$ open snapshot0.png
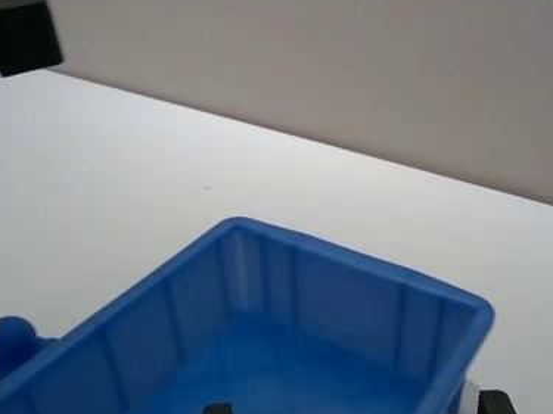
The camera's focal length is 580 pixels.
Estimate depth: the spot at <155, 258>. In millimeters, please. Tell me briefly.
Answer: About 468 millimetres.
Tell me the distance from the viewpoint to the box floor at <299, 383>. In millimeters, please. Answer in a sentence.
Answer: I'd estimate 345 millimetres.
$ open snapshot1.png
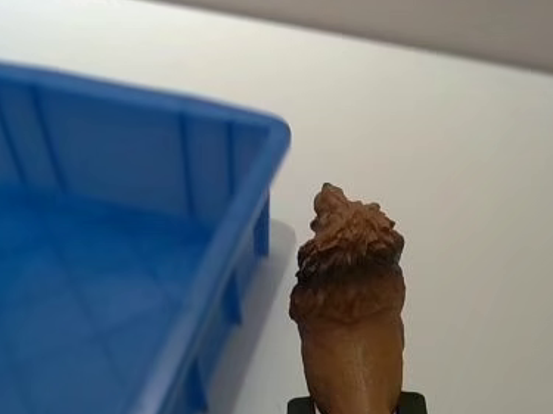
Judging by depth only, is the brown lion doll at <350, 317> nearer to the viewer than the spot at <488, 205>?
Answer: Yes
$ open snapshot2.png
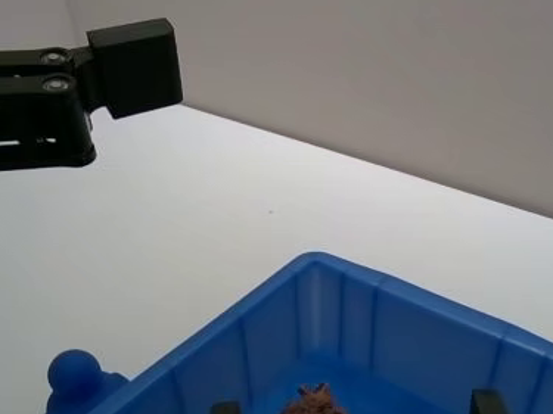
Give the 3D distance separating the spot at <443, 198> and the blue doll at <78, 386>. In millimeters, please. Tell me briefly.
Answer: Roughly 354 millimetres.
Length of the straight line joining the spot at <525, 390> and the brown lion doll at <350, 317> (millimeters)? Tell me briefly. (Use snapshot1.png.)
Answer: Close to 147 millimetres.
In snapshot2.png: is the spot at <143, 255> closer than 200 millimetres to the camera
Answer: No
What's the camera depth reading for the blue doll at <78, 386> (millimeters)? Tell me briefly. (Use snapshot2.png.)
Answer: Estimated at 316 millimetres.
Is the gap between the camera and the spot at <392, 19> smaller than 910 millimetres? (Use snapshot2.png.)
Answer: Yes
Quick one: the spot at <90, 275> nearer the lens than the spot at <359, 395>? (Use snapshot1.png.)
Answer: No
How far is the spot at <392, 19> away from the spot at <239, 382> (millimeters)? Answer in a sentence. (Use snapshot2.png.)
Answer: They're about 369 millimetres apart.
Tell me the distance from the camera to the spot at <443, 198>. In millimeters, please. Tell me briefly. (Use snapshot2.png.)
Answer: Roughly 531 millimetres from the viewpoint.
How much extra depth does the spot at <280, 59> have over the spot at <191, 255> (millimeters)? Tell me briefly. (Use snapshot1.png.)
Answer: Something like 157 millimetres.
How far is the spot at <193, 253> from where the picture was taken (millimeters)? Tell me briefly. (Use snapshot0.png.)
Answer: Maybe 349 millimetres.
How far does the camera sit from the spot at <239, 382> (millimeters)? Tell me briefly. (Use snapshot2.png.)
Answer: Somewhere near 315 millimetres.
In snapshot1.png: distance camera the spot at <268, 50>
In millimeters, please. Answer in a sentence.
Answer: It's about 472 millimetres away.
